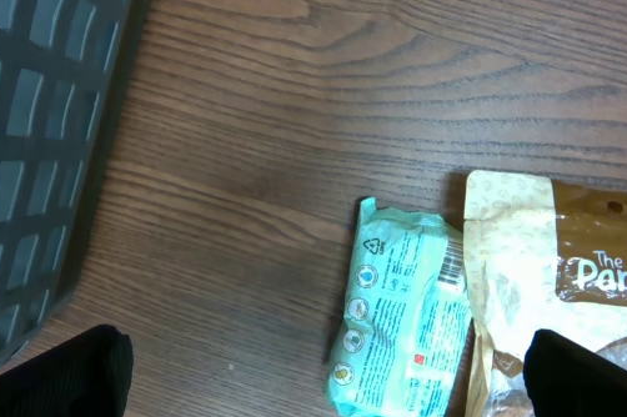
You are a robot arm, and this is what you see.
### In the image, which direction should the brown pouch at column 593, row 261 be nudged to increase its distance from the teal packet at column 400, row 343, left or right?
right

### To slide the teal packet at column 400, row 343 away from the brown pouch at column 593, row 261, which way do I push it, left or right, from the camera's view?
left

